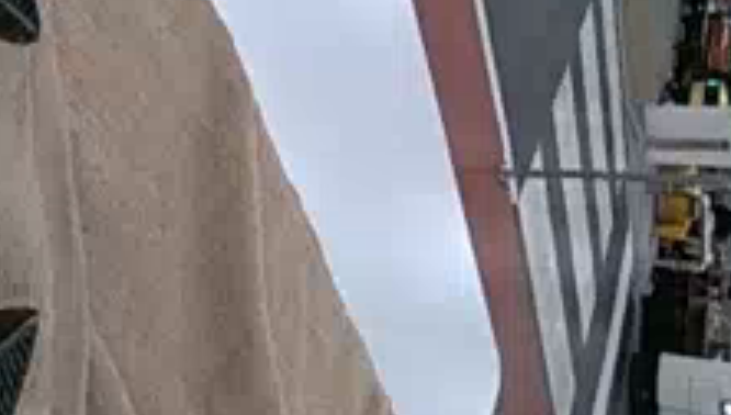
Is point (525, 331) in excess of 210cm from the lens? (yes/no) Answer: Yes.
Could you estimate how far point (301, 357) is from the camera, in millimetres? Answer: Its depth is about 444mm.
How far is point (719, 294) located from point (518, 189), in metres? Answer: 6.668m or so.
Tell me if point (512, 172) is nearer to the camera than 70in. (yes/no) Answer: No.
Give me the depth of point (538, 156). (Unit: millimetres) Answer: It's about 4245mm away.
